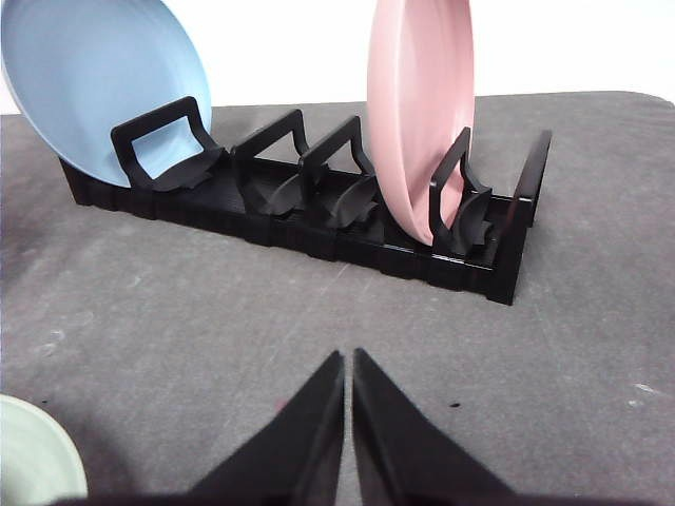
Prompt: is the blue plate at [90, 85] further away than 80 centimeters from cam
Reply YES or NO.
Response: NO

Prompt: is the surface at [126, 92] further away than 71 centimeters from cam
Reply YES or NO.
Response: NO

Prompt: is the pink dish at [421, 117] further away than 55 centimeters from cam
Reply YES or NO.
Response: NO

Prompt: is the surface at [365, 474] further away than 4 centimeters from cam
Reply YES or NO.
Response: YES

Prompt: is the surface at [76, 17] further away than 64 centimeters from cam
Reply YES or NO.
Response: NO

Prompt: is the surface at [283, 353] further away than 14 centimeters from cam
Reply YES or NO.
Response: YES

